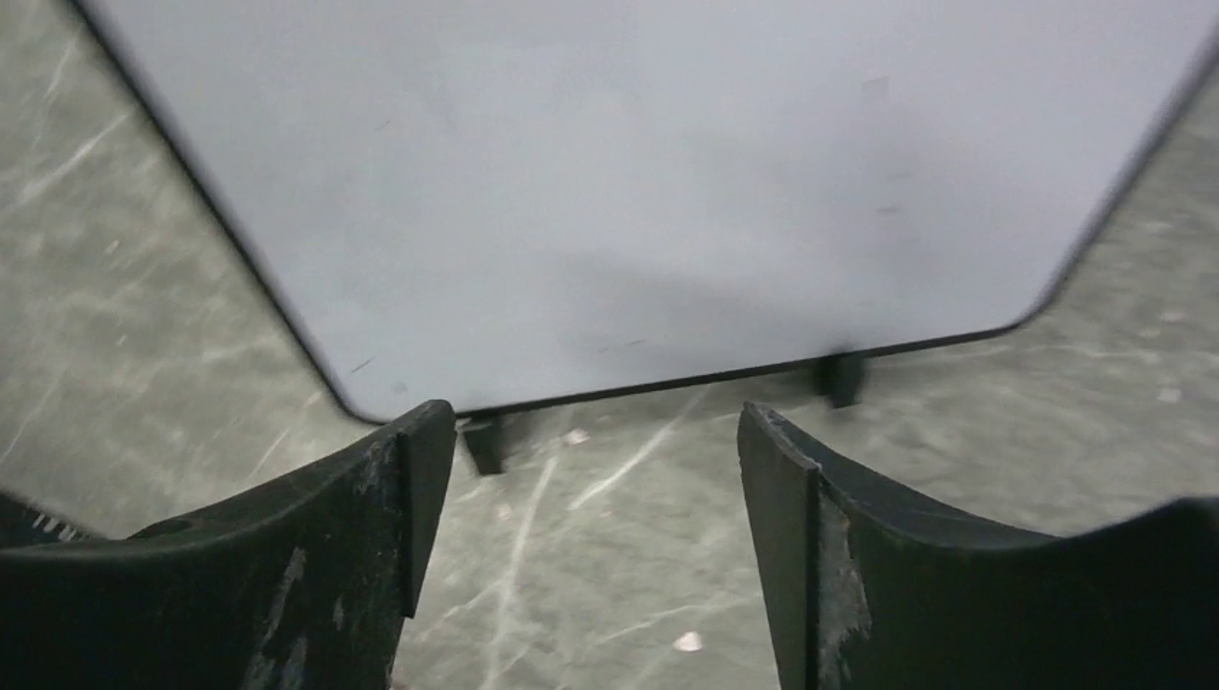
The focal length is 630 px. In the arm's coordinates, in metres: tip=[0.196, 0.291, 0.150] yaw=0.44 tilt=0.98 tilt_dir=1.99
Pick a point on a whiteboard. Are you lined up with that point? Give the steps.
Whiteboard: at (561, 197)
Spot straight below the gripper: (600, 416)
Gap right in the picture ≈ -0.012 m
Gap up in the picture ≈ 0.066 m
Picture right, in the arm's axes = (cos(yaw), sin(yaw)) = (cos(0.44), sin(0.44)) = (0.905, 0.426)
Picture up, in the arm's axes = (-sin(yaw), cos(yaw)) = (-0.426, 0.905)
Move = gap right × picture right + gap up × picture up = -0.012 × (0.905, 0.426) + 0.066 × (-0.426, 0.905) = (-0.039, 0.055) m
Target = tip + move = (0.196, 0.291) + (-0.039, 0.055) = (0.157, 0.346) m
Distance to move = √((-0.039)² + 0.055²) = 0.067 m
Lined up (within 0.02 m)? 0.067 ≥ 0.02, so no
